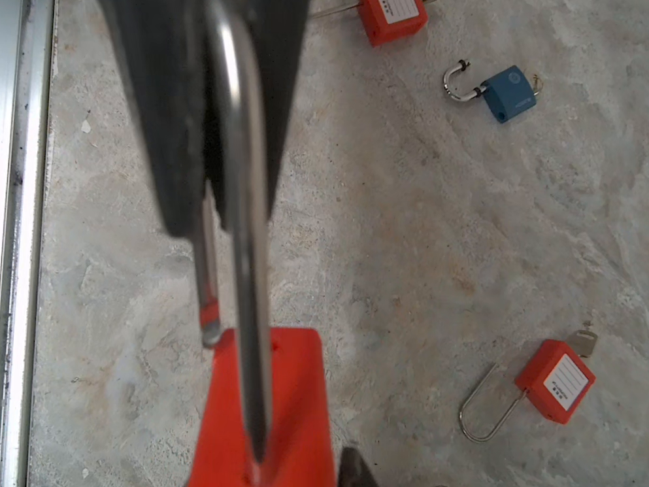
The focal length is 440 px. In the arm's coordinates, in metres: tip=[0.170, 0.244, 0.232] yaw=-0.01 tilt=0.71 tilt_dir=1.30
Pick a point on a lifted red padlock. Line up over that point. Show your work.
Lifted red padlock: pixel (258, 482)
Spot straight below the gripper: (264, 479)
Error right in the picture ≈ -0.009 m
Error up in the picture ≈ 0.010 m
Picture right, in the arm's axes = (cos(yaw), sin(yaw)) = (cos(-0.01), sin(-0.01)) = (1.000, -0.010)
Picture up, in the arm's axes = (-sin(yaw), cos(yaw)) = (0.010, 1.000)
Move = error right × picture right + error up × picture up = -0.009 × (1.000, -0.010) + 0.010 × (0.010, 1.000) = (-0.009, 0.010) m
Target = tip + move = (0.170, 0.244) + (-0.009, 0.010) = (0.161, 0.254) m
Distance to move = √((-0.009)² + 0.010²) = 0.013 m
Lined up before the move (within 0.02 m)? 0.013 < 0.02, so yes
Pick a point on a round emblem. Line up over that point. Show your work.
Round emblem: pixel (515, 80)
Spot straight below the gripper: (264, 479)
Error right in the picture ≈ 0.264 m
Error up in the picture ≈ 0.223 m
Picture right, in the arm's axes = (cos(yaw), sin(yaw)) = (cos(-0.01), sin(-0.01)) = (1.000, -0.010)
Picture up, in the arm's axes = (-sin(yaw), cos(yaw)) = (0.010, 1.000)
Move = error right × picture right + error up × picture up = 0.264 × (1.000, -0.010) + 0.223 × (0.010, 1.000) = (0.266, 0.220) m
Target = tip + move = (0.170, 0.244) + (0.266, 0.220) = (0.436, 0.464) m
Distance to move = √(0.266² + 0.220²) = 0.345 m
Lined up before the move (within 0.02 m)? 0.345 ≥ 0.02, so no
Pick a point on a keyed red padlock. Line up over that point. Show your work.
Keyed red padlock: pixel (555, 380)
Spot straight below the gripper: (264, 479)
Error right in the picture ≈ 0.272 m
Error up in the picture ≈ -0.009 m, after correcting for the viewing angle (in raw pixels, the point is above the landing spot)
Picture right, in the arm's axes = (cos(yaw), sin(yaw)) = (cos(-0.01), sin(-0.01)) = (1.000, -0.010)
Picture up, in the arm's axes = (-sin(yaw), cos(yaw)) = (0.010, 1.000)
Move = error right × picture right + error up × picture up = 0.272 × (1.000, -0.010) + (-0.009) × (0.010, 1.000) = (0.272, -0.012) m
Target = tip + move = (0.170, 0.244) + (0.272, -0.012) = (0.442, 0.232) m
Distance to move = √(0.272² + (-0.012)²) = 0.272 m
Lined up before the move (within 0.02 m)? 0.272 ≥ 0.02, so no
